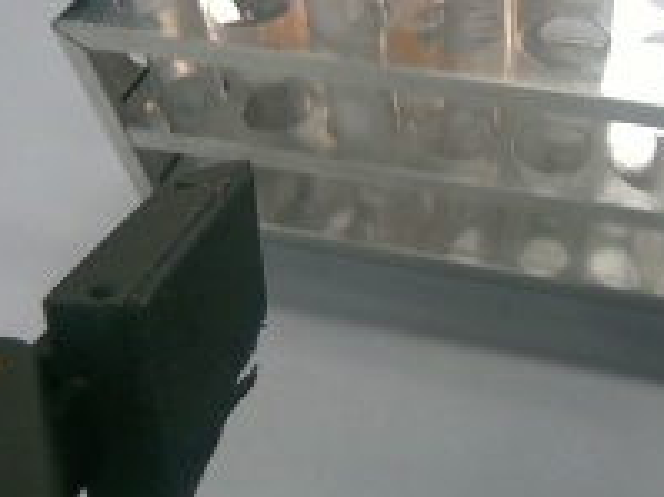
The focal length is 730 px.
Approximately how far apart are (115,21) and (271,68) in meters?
0.038

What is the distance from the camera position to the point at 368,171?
0.169m

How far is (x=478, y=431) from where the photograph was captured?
0.169 metres

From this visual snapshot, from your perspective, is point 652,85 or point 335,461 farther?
point 335,461

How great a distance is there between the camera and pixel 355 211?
0.621 ft

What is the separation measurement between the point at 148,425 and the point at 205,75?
0.108 meters

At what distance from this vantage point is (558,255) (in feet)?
0.578

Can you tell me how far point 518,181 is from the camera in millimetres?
158

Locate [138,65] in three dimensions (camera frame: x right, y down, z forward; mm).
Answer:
(-46, -45, 184)

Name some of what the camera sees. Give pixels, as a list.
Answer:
- metal rack [618, 128]

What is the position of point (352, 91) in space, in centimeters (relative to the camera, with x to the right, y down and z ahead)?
(0.5, -3.3, 15.4)

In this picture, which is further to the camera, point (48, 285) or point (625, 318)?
point (48, 285)

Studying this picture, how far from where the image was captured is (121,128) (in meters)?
0.188

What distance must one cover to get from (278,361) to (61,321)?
4.65 inches

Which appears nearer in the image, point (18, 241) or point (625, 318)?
point (625, 318)

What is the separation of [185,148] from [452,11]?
75 mm

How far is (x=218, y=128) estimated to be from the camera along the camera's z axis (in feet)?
0.583

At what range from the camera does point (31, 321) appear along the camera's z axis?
210 mm
